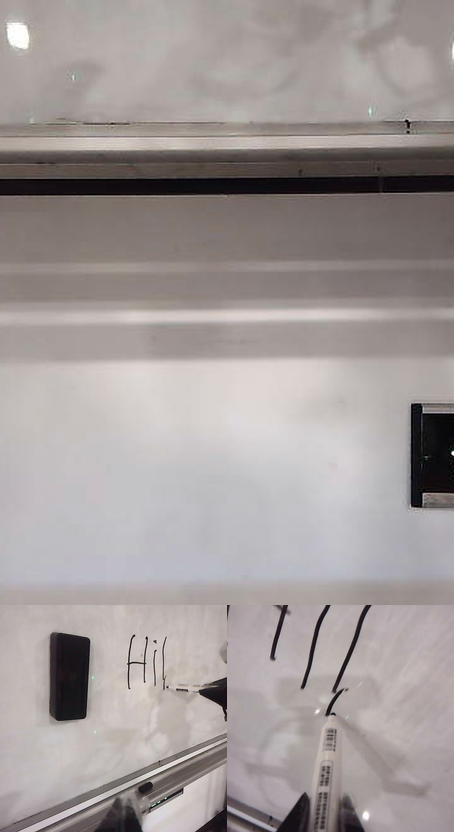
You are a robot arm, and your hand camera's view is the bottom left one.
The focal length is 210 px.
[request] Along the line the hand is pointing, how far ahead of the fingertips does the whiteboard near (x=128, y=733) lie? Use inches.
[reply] Close to 12.4 in.
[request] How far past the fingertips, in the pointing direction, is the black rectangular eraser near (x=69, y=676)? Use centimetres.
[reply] Approximately 24.0 cm.
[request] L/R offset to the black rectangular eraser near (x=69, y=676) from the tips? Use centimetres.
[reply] That's 10.0 cm left.
